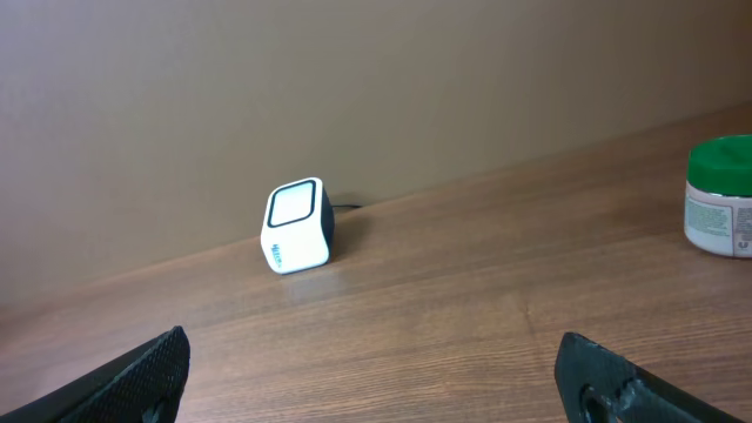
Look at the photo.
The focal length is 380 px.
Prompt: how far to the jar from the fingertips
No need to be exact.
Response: 13 inches

